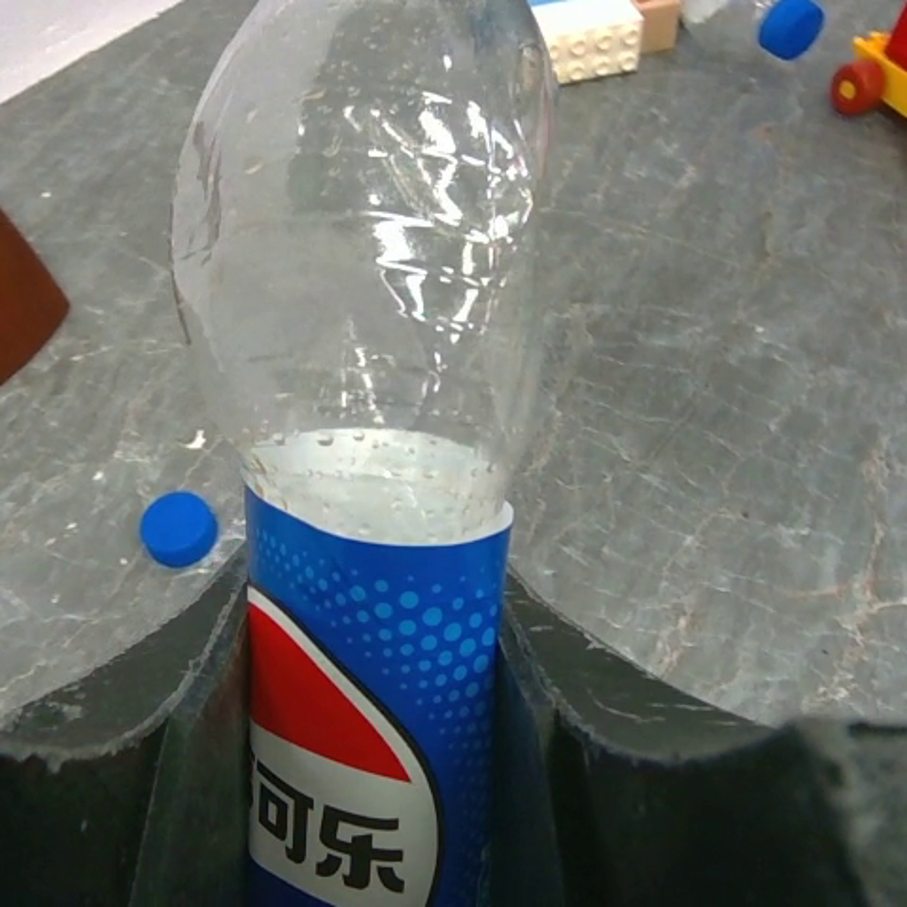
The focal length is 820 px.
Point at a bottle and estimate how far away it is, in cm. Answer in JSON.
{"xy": [361, 310], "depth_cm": 8.4}
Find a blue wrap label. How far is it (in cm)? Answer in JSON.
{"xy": [373, 615], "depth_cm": 8.3}
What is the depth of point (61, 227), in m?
0.476
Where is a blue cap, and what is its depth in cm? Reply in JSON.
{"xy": [178, 528], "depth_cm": 33.0}
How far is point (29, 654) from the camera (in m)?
0.317
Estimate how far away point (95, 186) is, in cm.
49.6
